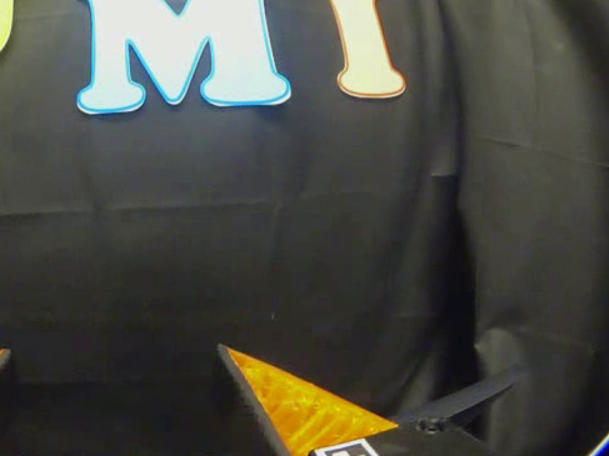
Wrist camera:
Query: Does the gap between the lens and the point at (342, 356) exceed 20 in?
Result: yes
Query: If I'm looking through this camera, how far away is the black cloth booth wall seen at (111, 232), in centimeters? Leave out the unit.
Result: 59.7
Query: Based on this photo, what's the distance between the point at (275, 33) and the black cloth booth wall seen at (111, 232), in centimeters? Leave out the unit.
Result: 48.9
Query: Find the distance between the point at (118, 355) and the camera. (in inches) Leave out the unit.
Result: 25.4
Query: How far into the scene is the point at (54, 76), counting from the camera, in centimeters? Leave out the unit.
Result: 51.1
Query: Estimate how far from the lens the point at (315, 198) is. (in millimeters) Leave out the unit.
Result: 734
